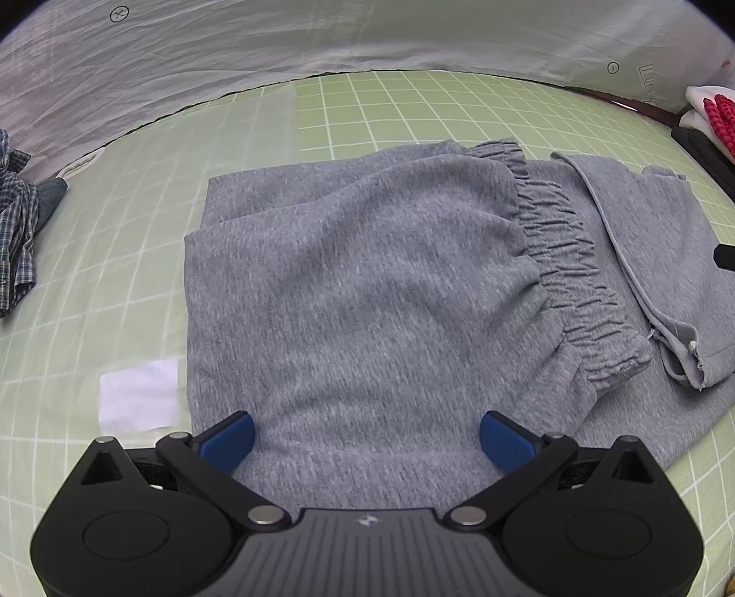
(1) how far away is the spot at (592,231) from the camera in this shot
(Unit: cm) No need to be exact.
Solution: Close to 19 cm.
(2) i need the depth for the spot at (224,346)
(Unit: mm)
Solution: 146 mm.
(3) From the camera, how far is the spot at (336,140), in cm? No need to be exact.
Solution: It's about 27 cm away.
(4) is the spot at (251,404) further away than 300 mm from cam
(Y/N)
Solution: N.
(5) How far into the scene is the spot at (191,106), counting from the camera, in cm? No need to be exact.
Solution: That's 35 cm.
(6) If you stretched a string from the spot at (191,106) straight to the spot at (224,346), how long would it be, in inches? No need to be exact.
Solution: About 16 in, straight-line.
